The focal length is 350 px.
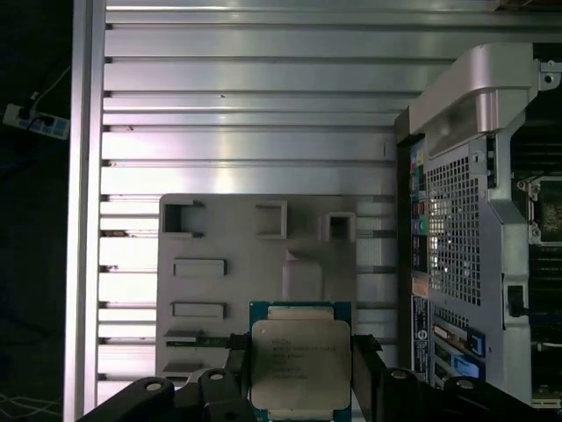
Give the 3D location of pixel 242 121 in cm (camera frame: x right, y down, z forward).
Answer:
(-4.3, -10.6, 39.3)

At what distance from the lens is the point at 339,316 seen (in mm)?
152

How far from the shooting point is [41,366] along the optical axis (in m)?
1.176

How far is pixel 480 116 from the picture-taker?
0.772ft

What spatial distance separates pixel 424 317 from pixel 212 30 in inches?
15.61

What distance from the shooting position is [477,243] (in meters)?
0.247

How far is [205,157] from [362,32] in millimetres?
230

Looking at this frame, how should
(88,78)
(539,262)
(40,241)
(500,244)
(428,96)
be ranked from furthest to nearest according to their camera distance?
1. (40,241)
2. (88,78)
3. (539,262)
4. (428,96)
5. (500,244)

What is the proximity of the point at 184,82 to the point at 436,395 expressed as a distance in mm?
389

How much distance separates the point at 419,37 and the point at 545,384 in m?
0.404

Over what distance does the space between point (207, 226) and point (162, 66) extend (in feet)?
0.627

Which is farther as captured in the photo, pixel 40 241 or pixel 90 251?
pixel 40 241

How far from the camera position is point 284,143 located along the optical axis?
392mm

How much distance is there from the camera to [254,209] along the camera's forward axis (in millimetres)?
382

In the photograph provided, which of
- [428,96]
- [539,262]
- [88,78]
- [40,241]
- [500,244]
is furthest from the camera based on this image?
[40,241]

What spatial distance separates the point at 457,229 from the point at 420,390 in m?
0.206

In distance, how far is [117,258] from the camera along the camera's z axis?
0.386m

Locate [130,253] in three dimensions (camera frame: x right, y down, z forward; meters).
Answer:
(-0.168, 0.043, 0.387)

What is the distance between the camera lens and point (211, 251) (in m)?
0.381

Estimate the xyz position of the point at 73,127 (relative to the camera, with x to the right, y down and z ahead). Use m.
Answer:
(-0.236, -0.099, 0.391)

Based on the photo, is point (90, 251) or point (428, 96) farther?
point (90, 251)

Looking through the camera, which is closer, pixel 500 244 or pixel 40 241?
pixel 500 244

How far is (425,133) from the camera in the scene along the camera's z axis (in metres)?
0.331
